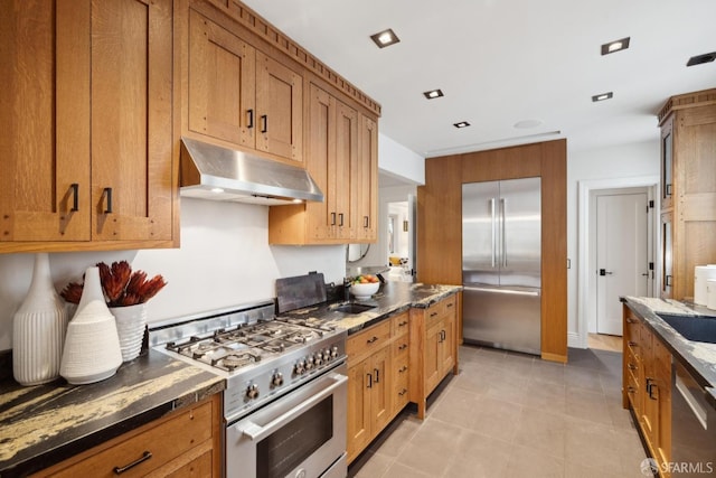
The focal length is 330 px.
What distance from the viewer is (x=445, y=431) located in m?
2.52

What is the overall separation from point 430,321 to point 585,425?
1.38 metres

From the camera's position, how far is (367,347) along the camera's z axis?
216cm

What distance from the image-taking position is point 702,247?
8.81 feet

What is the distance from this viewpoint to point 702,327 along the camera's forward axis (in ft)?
7.15

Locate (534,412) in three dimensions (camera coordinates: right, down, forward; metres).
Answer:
(1.46, 1.44, 2.78)

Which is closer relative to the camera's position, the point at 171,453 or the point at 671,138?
the point at 171,453

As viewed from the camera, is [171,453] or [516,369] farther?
[516,369]

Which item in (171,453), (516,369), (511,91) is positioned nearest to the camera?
(171,453)

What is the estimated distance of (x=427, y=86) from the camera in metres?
2.61

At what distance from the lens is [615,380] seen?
3.41 metres

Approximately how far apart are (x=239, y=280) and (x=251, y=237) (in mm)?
290

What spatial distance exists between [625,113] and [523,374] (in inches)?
109

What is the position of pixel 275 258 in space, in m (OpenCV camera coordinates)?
(-0.59, 0.14, 2.41)

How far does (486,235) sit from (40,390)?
4.23 meters

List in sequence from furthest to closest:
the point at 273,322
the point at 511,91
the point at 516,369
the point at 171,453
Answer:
1. the point at 516,369
2. the point at 511,91
3. the point at 273,322
4. the point at 171,453

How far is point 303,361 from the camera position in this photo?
5.33 feet

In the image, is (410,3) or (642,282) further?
(642,282)

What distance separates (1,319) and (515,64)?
3006mm

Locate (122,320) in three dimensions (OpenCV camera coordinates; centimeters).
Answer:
(-97, 34, 137)

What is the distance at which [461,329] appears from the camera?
4.55 metres

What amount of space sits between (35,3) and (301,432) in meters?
1.92

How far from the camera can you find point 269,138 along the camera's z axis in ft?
6.30
